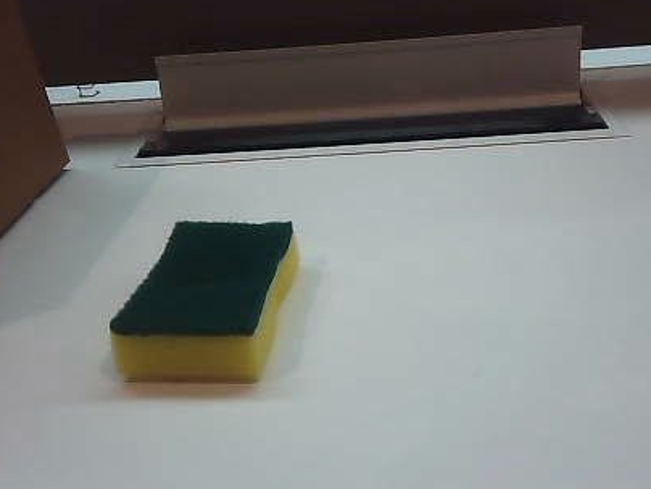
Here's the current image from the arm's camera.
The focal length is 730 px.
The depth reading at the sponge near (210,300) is 36 cm.
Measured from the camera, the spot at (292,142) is 60 cm away.
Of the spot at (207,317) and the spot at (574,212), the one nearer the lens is the spot at (207,317).
